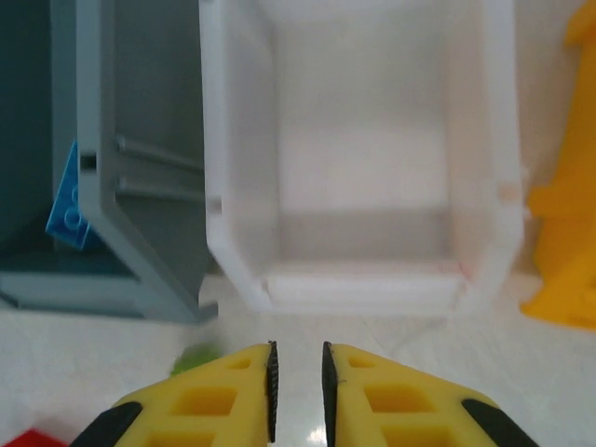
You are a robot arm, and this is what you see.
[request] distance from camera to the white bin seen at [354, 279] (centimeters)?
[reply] 17.6 cm
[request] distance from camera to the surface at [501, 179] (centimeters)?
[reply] 12.7 cm
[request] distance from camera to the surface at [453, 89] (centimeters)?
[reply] 18.2 cm
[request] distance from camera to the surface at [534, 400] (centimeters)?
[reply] 19.7 cm
